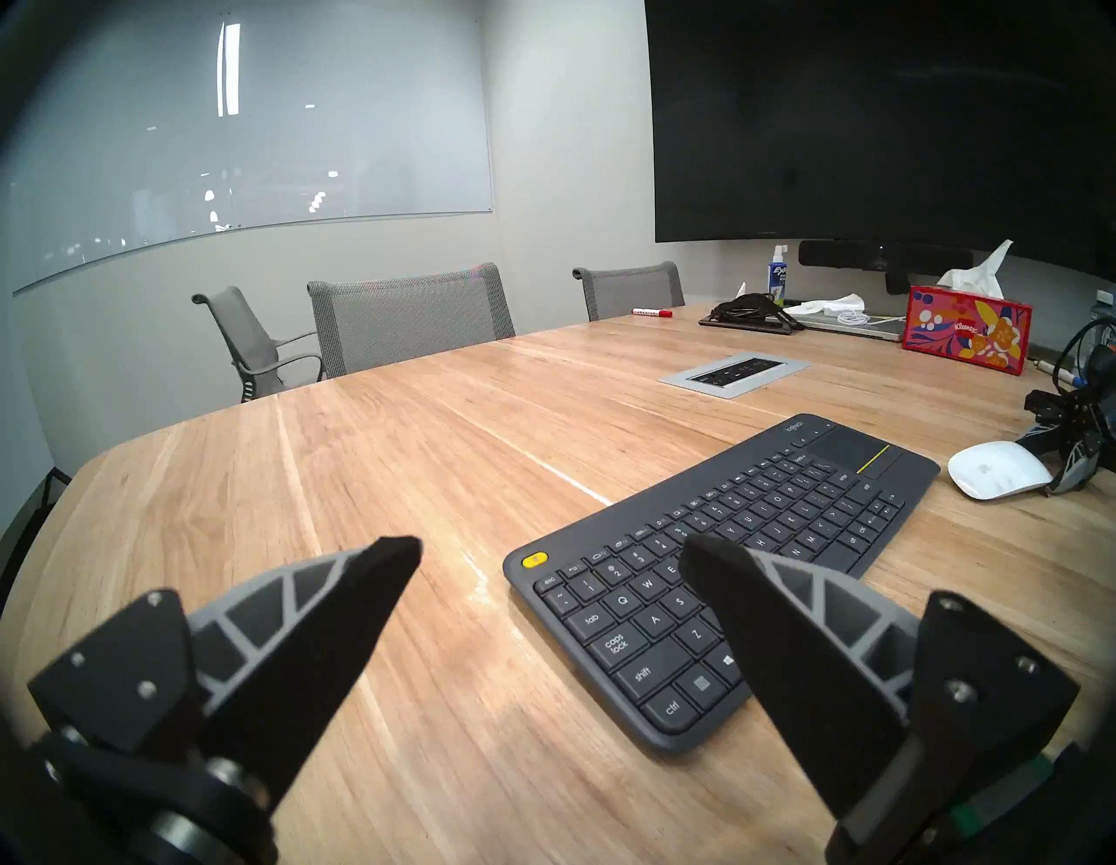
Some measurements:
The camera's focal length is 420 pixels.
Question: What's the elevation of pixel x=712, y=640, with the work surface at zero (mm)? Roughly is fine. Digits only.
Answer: 16

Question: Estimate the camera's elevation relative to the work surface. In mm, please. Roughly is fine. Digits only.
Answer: 182

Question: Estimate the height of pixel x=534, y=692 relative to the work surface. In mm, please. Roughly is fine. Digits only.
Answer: 0

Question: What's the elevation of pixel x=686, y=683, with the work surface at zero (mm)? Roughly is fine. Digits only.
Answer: 15

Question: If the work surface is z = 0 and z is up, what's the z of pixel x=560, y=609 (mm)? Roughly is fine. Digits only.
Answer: 20

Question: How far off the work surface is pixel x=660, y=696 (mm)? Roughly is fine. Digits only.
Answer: 15

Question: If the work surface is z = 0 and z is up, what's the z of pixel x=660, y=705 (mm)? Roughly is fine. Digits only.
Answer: 15

